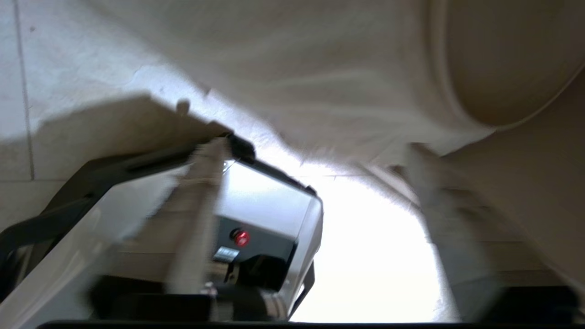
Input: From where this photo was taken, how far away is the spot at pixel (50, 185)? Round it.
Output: 0.55 m
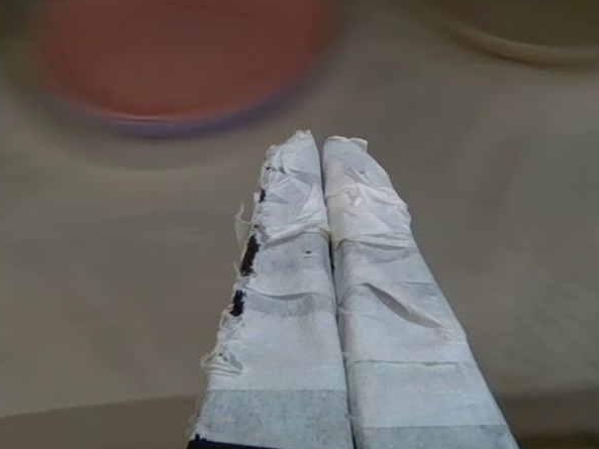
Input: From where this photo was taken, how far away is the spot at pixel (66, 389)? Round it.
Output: 0.50 m
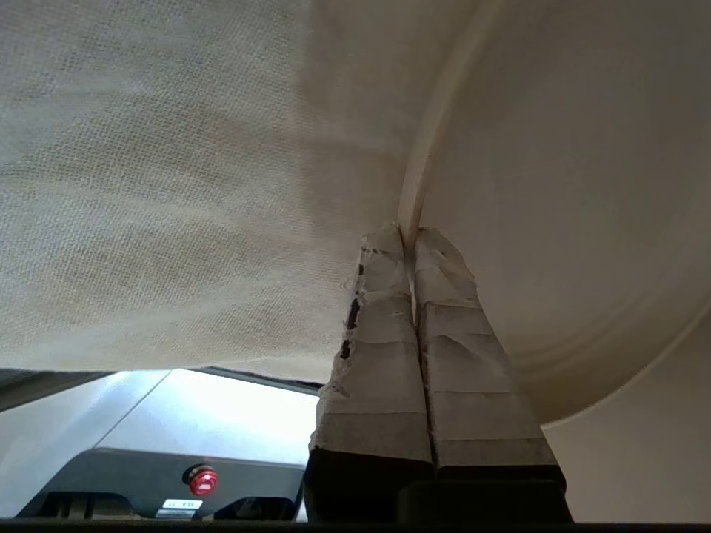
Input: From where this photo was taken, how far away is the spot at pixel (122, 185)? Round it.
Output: 0.11 m
